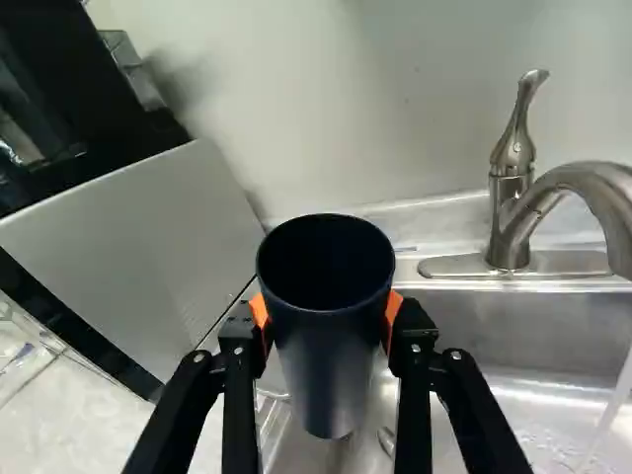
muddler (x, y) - No muddler in this image.
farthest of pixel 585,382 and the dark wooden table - No dark wooden table in this image.
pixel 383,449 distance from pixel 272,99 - 25.9 inches.
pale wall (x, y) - 296,99
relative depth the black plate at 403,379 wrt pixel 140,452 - Black plate not found.
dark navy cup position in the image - 326,380
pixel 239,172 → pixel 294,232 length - 19.2 inches.
